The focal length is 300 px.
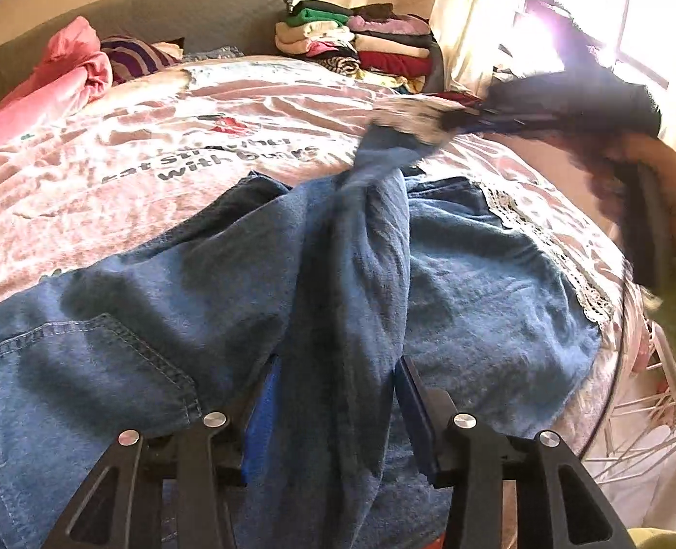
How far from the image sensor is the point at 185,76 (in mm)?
780

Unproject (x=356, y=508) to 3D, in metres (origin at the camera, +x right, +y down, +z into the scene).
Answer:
(0.007, 0.083, 0.082)

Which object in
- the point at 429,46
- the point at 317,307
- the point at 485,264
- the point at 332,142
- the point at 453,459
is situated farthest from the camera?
the point at 429,46

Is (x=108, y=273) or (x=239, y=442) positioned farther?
(x=108, y=273)

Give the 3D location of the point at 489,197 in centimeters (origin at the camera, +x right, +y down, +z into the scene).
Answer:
(14.7, -7.6, 25.8)

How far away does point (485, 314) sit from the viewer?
15.8 centimetres

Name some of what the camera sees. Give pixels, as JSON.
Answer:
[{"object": "white wire rack", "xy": [649, 436]}]

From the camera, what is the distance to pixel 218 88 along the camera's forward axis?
0.499m

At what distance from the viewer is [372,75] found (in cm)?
143.8

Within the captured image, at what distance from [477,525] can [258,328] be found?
0.096m

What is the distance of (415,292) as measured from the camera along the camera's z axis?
15.7 cm

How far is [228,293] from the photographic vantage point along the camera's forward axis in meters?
0.114

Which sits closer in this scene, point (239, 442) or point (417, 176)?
point (239, 442)

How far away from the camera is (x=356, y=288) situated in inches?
4.97

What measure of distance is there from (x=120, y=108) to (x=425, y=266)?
587 mm

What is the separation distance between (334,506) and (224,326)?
8.0 centimetres

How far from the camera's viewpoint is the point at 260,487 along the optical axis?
0.275 feet

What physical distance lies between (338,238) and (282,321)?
49 mm
